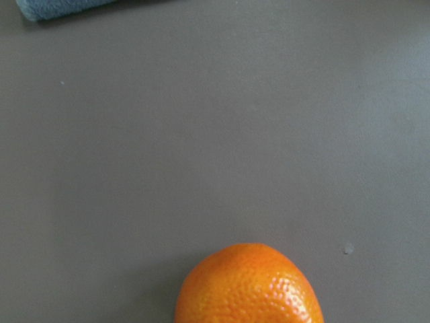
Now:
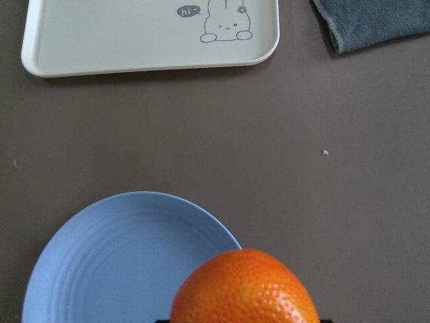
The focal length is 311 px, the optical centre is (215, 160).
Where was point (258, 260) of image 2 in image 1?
moved
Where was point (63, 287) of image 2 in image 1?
out of view
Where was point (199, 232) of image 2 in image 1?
out of view
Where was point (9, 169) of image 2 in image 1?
out of view
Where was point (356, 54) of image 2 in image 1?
[63, 26]
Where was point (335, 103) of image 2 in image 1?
[18, 106]
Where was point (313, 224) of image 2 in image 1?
out of view
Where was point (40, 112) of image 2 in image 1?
out of view
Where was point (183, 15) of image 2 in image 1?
out of view
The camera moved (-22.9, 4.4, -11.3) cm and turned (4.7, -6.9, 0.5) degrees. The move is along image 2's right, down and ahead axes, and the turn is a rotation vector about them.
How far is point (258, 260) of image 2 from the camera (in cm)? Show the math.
In image 1: it moved, so can't triangulate
Depth: about 16.1 cm
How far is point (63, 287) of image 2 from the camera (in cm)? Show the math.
In image 1: out of view, so can't triangulate
Depth: about 31.4 cm
